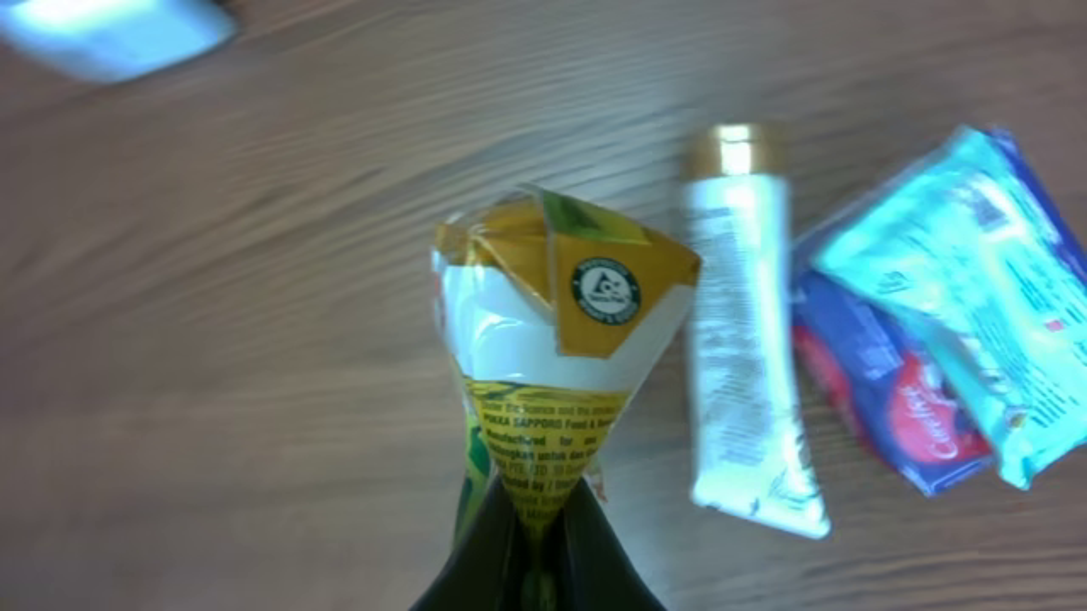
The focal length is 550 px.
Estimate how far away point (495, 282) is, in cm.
7.9
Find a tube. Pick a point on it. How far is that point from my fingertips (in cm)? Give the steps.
Where the fingertips would meet: at (537, 505), depth ≈ 9.5 cm
Tube: at (756, 484), depth ≈ 28.1 cm
Ahead = object depth - fingertip depth = 28.1 - 9.5 = 18.6 cm
Right of the fingertips ≈ 11.2 cm
Down from the fingertips ≈ 5.8 cm
Total distance = √(ahead² + right² + down²) = √(18.6² + 11.2² + 5.8²) = 22.5 cm
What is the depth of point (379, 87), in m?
0.33
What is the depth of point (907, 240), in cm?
23.3
